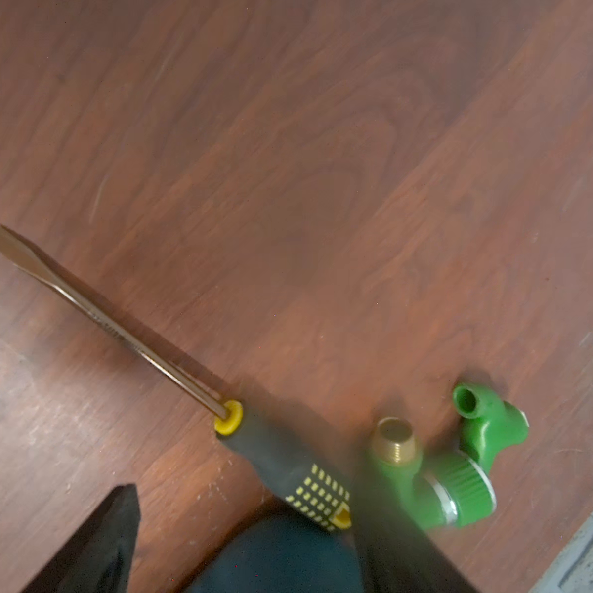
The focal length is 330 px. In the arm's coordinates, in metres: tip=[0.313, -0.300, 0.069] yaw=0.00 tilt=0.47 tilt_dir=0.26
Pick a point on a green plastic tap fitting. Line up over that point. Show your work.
Green plastic tap fitting: at (441, 487)
Spot straight below the gripper: (194, 390)
Error right in the picture: about 0.139 m
Error up in the picture: about -0.088 m
Picture right, in the arm's axes = (cos(yaw), sin(yaw)) = (cos(0.00), sin(0.00)) = (1.000, 0.000)
Picture up, in the arm's axes = (-sin(yaw), cos(yaw)) = (0.000, 1.000)
Move = error right * picture right + error up * picture up = 0.139 * (1.000, 0.000) + (-0.088) * (0.000, 1.000) = (0.139, -0.088) m
Goal = tip + move = (0.313, -0.300) + (0.139, -0.088) = (0.452, -0.388) m
Distance to move = sqrt(0.139^2 + (-0.088)^2) = 0.165 m
Lined up already (within 0.02 m)? 0.165 >= 0.02, so no
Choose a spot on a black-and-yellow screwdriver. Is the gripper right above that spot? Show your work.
Black-and-yellow screwdriver: at (296, 476)
Spot straight below the gripper: (194, 390)
Error right in the picture: about 0.040 m
Error up in the picture: about -0.044 m
Picture right, in the arm's axes = (cos(yaw), sin(yaw)) = (cos(0.00), sin(0.00)) = (1.000, 0.000)
Picture up, in the arm's axes = (-sin(yaw), cos(yaw)) = (0.000, 1.000)
Move = error right * picture right + error up * picture up = 0.040 * (1.000, 0.000) + (-0.044) * (0.000, 1.000) = (0.040, -0.044) m
Goal = tip + move = (0.313, -0.300) + (0.040, -0.044) = (0.353, -0.344) m
Distance to move = sqrt(0.040^2 + (-0.044)^2) = 0.059 m
Lined up (within 0.02 m)? 0.059 >= 0.02, so no
